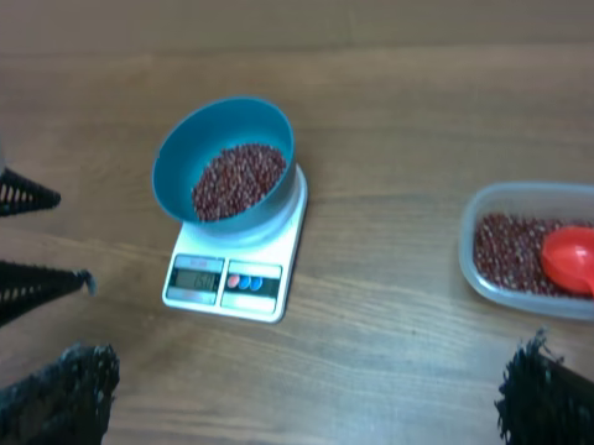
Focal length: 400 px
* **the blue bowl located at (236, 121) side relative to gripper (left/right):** left
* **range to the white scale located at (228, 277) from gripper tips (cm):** 39
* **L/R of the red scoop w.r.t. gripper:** right
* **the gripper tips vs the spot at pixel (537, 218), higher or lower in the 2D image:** lower
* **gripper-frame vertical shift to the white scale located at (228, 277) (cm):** down by 18
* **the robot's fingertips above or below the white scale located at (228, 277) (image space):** below
